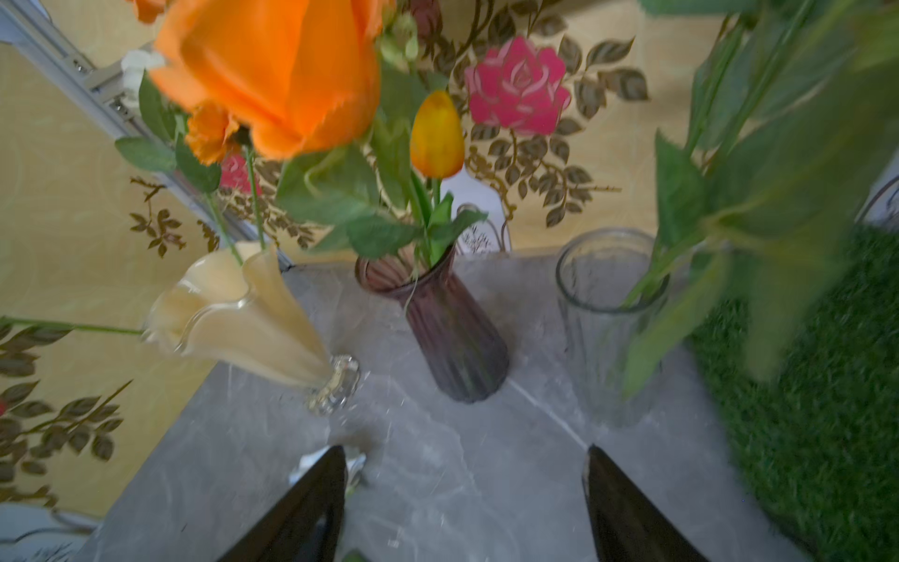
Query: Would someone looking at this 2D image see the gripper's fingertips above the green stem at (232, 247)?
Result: no
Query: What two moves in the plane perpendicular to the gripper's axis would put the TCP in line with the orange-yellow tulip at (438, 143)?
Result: 1.4 cm to the left, 7.3 cm up
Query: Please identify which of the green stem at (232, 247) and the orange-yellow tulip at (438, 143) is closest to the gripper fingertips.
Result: the orange-yellow tulip
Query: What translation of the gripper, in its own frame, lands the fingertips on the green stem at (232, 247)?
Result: 27.2 cm to the left, 4.3 cm down, 28.7 cm forward
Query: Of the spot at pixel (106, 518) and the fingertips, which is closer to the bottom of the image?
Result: the spot at pixel (106, 518)
